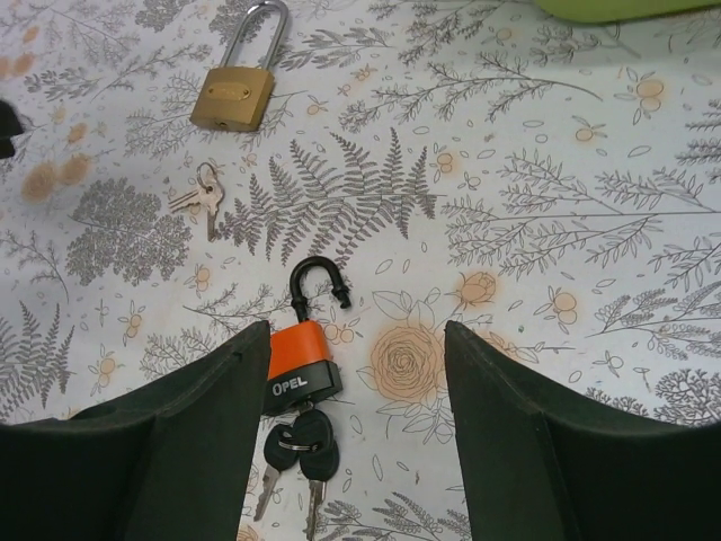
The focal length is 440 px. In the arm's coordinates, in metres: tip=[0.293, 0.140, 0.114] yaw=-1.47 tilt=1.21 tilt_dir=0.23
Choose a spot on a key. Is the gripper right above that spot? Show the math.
Key: at (282, 459)
Spot straight below the gripper: (418, 366)
Offset right in the image ≈ -0.077 m
Offset up in the image ≈ -0.048 m
Image right, in the arm's axes = (cos(yaw), sin(yaw)) = (cos(-1.47), sin(-1.47)) = (0.101, -0.995)
Image up, in the arm's axes = (-sin(yaw), cos(yaw)) = (0.995, 0.101)
Move = offset right × image right + offset up × image up = -0.077 × (0.101, -0.995) + (-0.048) × (0.995, 0.101) = (-0.056, 0.072) m
New position = tip + move = (0.293, 0.140) + (-0.056, 0.072) = (0.237, 0.212) m
Length of the move = √((-0.056)² + 0.072²) = 0.091 m
Lined up (within 0.02 m)? 0.091 ≥ 0.02, so no
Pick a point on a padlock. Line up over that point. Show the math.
Padlock: at (231, 104)
Spot straight below the gripper: (418, 366)
Offset right in the image ≈ -0.125 m
Offset up in the image ≈ 0.189 m
Image right, in the arm's axes = (cos(yaw), sin(yaw)) = (cos(-1.47), sin(-1.47)) = (0.101, -0.995)
Image up, in the arm's axes = (-sin(yaw), cos(yaw)) = (0.995, 0.101)
Move = offset right × image right + offset up × image up = -0.125 × (0.101, -0.995) + 0.189 × (0.995, 0.101) = (0.175, 0.143) m
New position = tip + move = (0.293, 0.140) + (0.175, 0.143) = (0.468, 0.283) m
Length of the move = √(0.175² + 0.143²) = 0.226 m
Lined up before moving (within 0.02 m)? 0.226 ≥ 0.02, so no
